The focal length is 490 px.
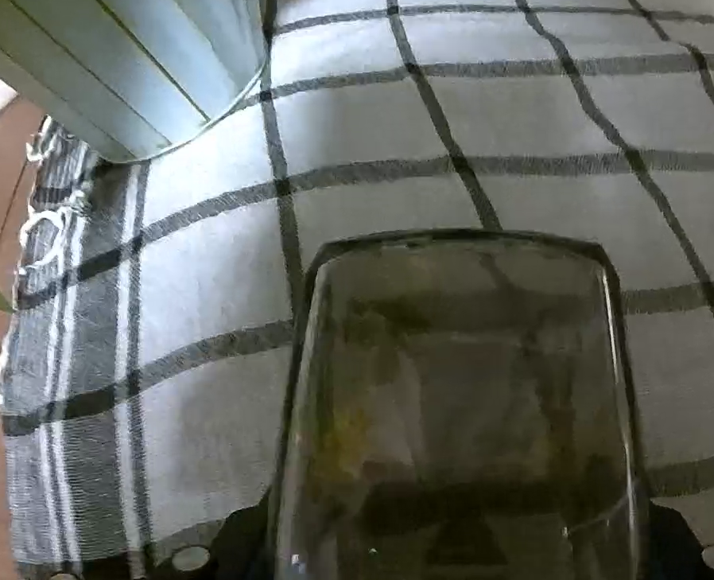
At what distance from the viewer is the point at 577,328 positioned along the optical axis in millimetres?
76

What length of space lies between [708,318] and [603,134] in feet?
0.241

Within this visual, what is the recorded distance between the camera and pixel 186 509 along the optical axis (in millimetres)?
122

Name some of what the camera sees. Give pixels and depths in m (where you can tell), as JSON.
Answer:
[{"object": "smoky grey glass cup", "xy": [459, 474]}, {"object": "checked cloth", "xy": [538, 116], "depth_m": 0.157}]

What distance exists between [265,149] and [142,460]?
113 millimetres

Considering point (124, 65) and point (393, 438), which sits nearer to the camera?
point (393, 438)

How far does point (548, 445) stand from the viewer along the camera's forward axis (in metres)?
0.070

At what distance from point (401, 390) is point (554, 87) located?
0.467 feet

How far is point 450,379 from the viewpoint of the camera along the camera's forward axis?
0.076 meters

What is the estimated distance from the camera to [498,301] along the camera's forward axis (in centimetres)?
8.0

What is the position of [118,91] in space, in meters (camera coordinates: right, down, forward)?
(-0.089, -0.072, 0.151)

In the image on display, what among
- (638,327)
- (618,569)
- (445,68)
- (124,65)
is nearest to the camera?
(618,569)

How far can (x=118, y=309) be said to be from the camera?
15.7 centimetres

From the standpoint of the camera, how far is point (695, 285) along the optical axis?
0.119m

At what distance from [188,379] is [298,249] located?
52mm

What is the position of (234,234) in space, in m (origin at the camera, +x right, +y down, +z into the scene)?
(-0.041, -0.019, 0.159)

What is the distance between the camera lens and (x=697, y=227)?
4.99 inches

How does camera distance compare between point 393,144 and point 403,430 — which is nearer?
point 403,430
